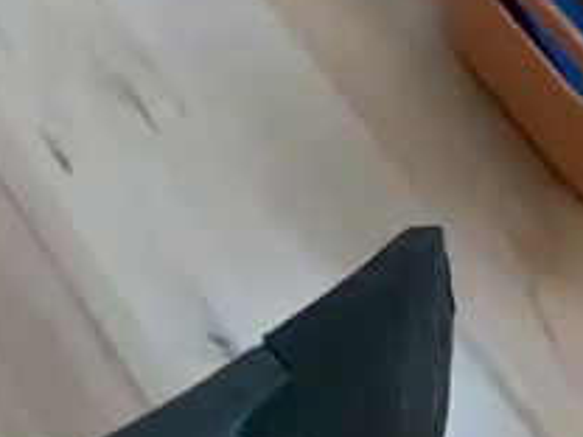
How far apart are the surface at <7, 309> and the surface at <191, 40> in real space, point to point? I'd say 9.8 cm.
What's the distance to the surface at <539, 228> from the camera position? The depth is 28.4 cm.
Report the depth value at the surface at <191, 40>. It's 30.9 cm away.
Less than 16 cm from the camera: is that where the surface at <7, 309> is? no
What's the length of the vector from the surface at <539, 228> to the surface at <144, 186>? It's about 12.1 cm.
